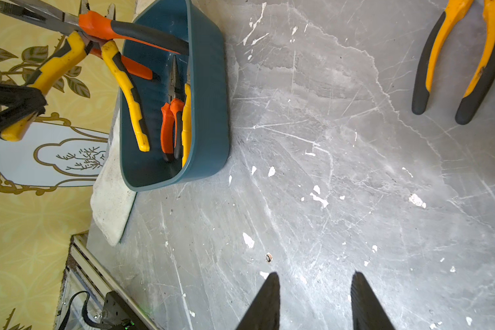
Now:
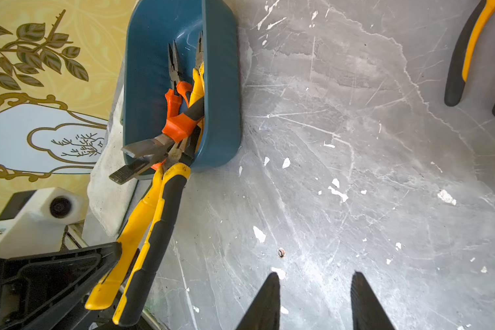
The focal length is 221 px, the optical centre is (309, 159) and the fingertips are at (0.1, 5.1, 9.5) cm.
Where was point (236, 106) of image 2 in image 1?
[224, 118]
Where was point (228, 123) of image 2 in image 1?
[216, 135]
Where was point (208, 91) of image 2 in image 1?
[194, 105]
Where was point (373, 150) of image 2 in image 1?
[350, 158]
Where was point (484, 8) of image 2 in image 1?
[444, 21]
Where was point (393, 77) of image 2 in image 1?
[366, 87]
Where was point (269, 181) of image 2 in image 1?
[256, 189]
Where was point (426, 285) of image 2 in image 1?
[400, 285]
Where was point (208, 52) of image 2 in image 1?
[194, 69]
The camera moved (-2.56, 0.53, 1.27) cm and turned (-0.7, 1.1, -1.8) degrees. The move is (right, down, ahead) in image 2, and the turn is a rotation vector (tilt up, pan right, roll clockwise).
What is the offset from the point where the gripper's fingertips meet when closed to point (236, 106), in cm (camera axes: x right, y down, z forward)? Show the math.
Same point in image 1: (224, 118)
Lens distortion: small
Without the rotation = (224, 118) rotated by (0.7, -1.1, 1.8) degrees = (220, 112)
Parallax in x = 220 − 236 = -16 px
Pixels from centre = 220 − 309 = -89 px
Depth = (focal length × move right − pixels from centre × move ahead) ÷ parallax = (221 × (-2.56) − (-89) × 1.27) ÷ (-16) = (-565.76 − (-113.03)) ÷ (-16) = -452.73 ÷ (-16) = 28.3 cm
Right of the camera ≈ -9.5 cm
Down from the camera ≈ -6.3 cm
Offset = (right, down, depth) − fingertips = (-9.5, -6.3, 28.3) − (0.1, 5.1, 9.5) = (-9.6, -11.4, 18.8) cm
Between the fingers? no
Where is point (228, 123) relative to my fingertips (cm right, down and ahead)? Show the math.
Same point in image 1: (216, 135)
Lens distortion: small
Without the rotation = (216, 135) rotated by (0.7, -1.1, 1.8) degrees = (212, 129)
Parallax in x = 212 − 228 = -16 px
Pixels from centre = 212 − 309 = -97 px
Depth = (focal length × move right − pixels from centre × move ahead) ÷ parallax = (221 × (-2.56) − (-97) × 1.27) ÷ (-16) = (-565.76 − (-123.19)) ÷ (-16) = -442.57 ÷ (-16) = 27.7 cm
Right of the camera ≈ -10.3 cm
Down from the camera ≈ -4.2 cm
Offset = (right, down, depth) − fingertips = (-10.3, -4.2, 27.7) − (0.1, 5.1, 9.5) = (-10.4, -9.3, 18.2) cm
Between the fingers? no
